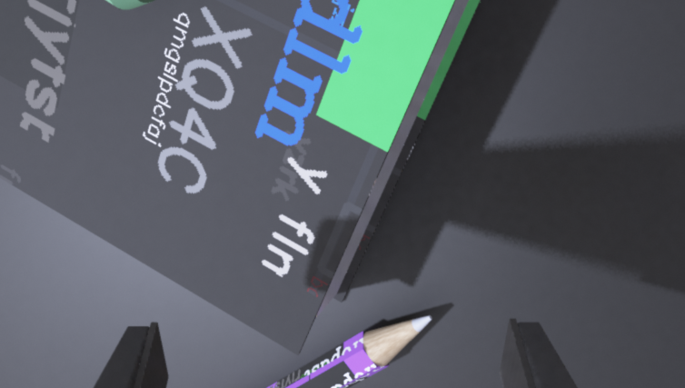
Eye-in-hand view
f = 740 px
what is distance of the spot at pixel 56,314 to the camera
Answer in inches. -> 8.7 inches.
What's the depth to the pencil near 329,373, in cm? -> 17.7 centimetres.
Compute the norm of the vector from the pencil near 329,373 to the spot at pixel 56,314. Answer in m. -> 0.092 metres.
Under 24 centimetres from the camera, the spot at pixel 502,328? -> Yes.
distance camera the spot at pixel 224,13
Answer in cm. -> 13.9 centimetres.
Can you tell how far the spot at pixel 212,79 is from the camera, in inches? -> 5.7 inches.
